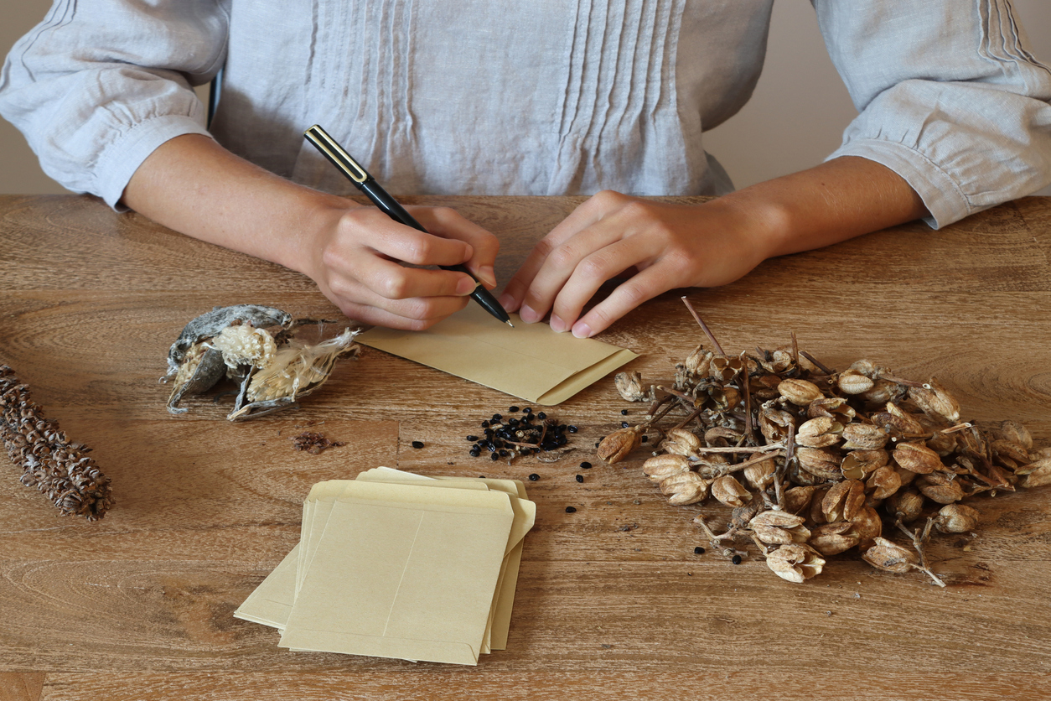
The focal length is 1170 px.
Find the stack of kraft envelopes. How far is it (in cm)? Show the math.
Position in the image: (400, 568)
Edge pixels: (235, 610), (532, 527)
Apparent span = √((532 − 235)² + (610 − 527)²) = 308 px
Real span ≈ 11.5 cm
Distance from the camera = focal length × real span / apparent span = 1170 × 11.5 / 308 = 43.7 cm
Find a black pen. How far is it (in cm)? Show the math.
Position in the image: (393, 208)
Edge pixels: (309, 128), (513, 326)
Apparent span = √((513 − 309)² + (326 − 128)²) = 284 px
Real span ≈ 14.0 cm
Distance from the camera = focal length × real span / apparent span = 1170 × 14.0 / 284 = 57.7 cm
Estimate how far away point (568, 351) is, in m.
0.555
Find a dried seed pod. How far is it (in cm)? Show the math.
Position in the image: (795, 563)
Edge pixels: (766, 560), (824, 564)
Apparent span = √((824 − 766)² + (564 − 560)²) = 58 px
Real span ≈ 2.2 cm
Distance from the camera = focal length × real span / apparent span = 1170 × 2.2 / 58 = 44.4 cm
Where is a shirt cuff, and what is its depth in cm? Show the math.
Position in the image: (915, 177)
Edge pixels: (851, 139), (972, 214)
Apparent span = √((972 − 851)² + (214 − 139)²) = 142 px
Real span ≈ 8.0 cm
Distance from the camera = focal length × real span / apparent span = 1170 × 8.0 / 142 = 65.9 cm
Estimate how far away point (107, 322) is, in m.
0.558
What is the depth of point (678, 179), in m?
0.767
